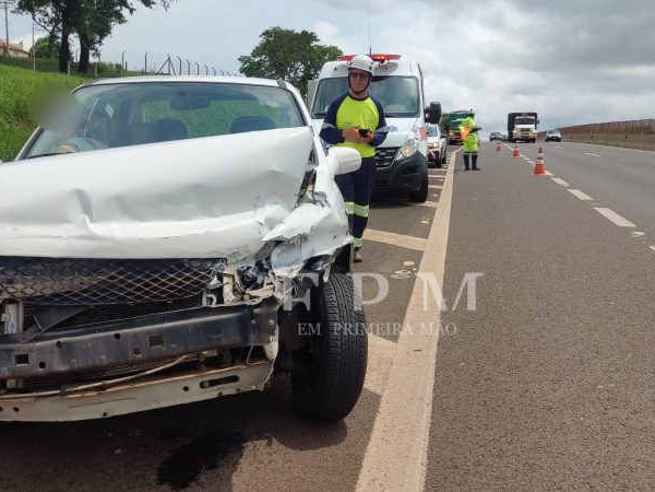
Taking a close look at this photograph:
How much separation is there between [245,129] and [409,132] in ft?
19.2

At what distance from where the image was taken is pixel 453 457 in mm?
2685

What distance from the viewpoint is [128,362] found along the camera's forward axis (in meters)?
2.23

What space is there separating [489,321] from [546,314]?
1.49 ft

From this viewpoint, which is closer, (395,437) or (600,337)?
(395,437)

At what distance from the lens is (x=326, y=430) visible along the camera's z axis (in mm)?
2947

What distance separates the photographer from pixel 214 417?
10.2ft

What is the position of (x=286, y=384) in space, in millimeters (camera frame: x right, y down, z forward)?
(-221, 749, 3463)

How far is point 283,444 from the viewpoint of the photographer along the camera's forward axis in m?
2.84

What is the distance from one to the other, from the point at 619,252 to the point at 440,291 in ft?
8.22

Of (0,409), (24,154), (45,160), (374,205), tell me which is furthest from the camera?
(374,205)

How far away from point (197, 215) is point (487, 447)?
5.18 ft

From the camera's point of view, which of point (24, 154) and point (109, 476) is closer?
point (109, 476)

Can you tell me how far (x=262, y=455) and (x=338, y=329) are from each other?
2.07 ft

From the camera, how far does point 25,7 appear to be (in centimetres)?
4434

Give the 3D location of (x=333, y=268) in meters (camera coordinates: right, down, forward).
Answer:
(0.03, 0.11, 3.12)

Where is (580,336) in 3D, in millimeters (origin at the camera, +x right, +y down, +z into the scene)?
(1627, 580, 4056)

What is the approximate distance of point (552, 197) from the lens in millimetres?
11107

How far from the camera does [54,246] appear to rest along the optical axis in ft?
7.66

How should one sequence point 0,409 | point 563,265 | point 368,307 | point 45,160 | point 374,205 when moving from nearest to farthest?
point 0,409 < point 45,160 < point 368,307 < point 563,265 < point 374,205

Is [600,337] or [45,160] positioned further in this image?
[600,337]

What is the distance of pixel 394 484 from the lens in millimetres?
2503

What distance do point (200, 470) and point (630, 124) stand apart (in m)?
54.6
